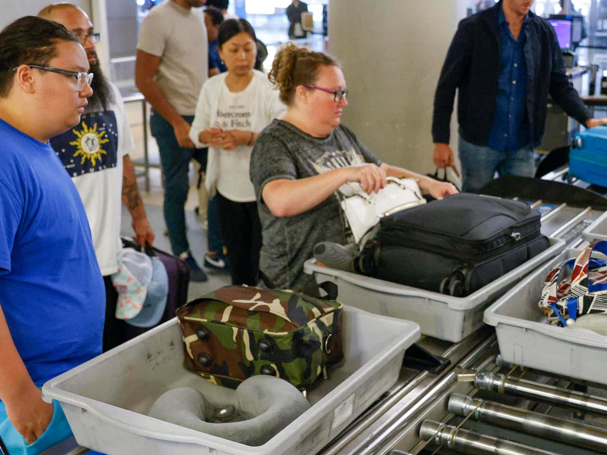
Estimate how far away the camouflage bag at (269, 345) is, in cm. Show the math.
Edges: (181, 333), (343, 340)
Actual span ≈ 31.5 cm
Span in the image = √((343 − 181)² + (340 − 333)²) = 162 px
Focal length ≈ 790 px
Distance from the camera = focal length × actual span / span in the image = 790 × 31.5 / 162 = 153.6 cm
